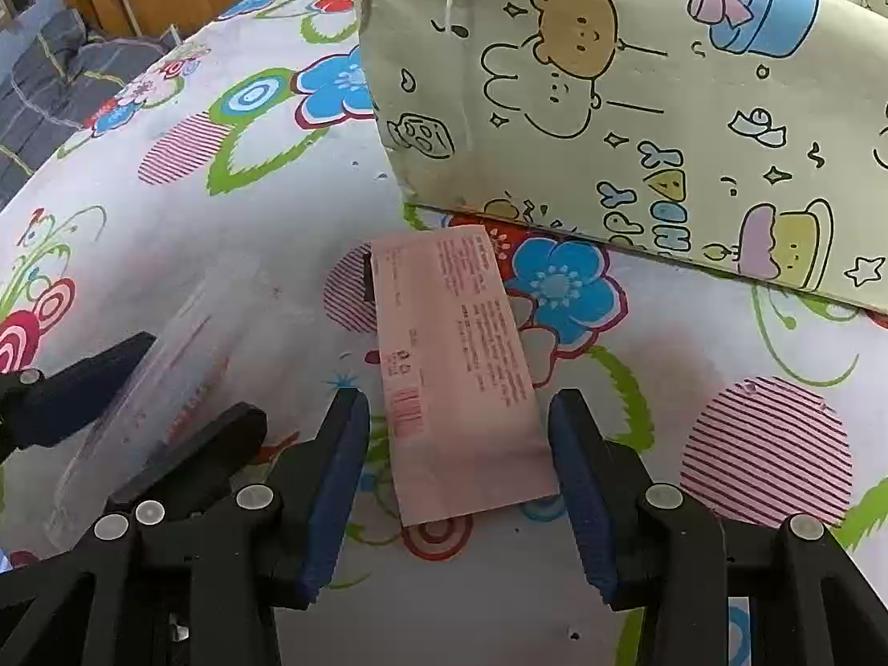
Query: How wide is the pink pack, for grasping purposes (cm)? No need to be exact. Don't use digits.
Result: four centimetres
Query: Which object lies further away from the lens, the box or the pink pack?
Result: the pink pack
